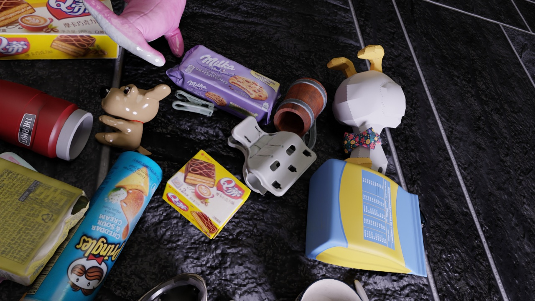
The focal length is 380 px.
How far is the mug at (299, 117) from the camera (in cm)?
74.5
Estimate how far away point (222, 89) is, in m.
0.70
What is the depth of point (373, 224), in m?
0.60
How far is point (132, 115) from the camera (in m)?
0.55
